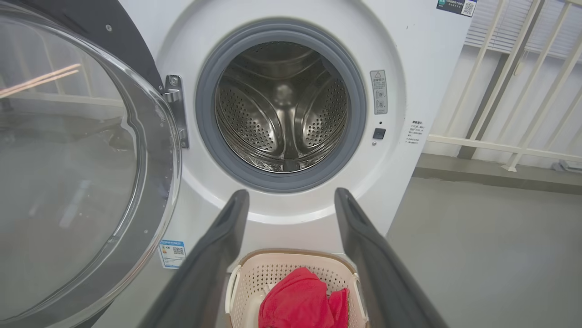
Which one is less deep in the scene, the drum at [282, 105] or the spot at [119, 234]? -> the spot at [119, 234]
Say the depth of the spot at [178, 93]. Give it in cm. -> approx. 42 centimetres
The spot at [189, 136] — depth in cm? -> approx. 47 centimetres
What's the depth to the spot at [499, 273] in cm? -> approx. 80 centimetres
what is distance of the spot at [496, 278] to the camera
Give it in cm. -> approx. 78 centimetres
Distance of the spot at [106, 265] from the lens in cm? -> approx. 29 centimetres
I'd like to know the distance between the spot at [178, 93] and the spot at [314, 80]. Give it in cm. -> approx. 45 centimetres
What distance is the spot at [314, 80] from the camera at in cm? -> approx. 72 centimetres
